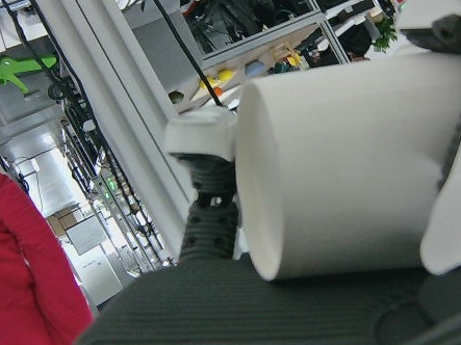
### Width across the white cup located at (x=342, y=146), please. (in mm) Roughly is fine.
50 millimetres.

### Find the depth of the white cup located at (x=342, y=146). (in mm) Roughly is fine.
100 millimetres.

